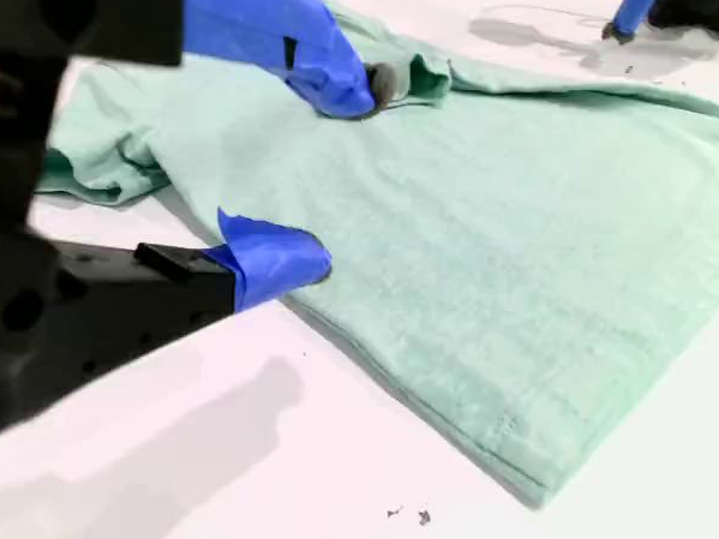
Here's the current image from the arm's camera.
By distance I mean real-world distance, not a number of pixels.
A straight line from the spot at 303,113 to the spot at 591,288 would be 156 millimeters long.
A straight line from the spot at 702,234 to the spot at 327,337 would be 147 millimeters long.
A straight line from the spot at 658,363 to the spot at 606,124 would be 152 millimeters long.
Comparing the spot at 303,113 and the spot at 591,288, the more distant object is the spot at 303,113.
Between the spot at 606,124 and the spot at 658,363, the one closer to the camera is the spot at 658,363.
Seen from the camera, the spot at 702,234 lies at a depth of 191 millimeters.
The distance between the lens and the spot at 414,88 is 270 millimeters.
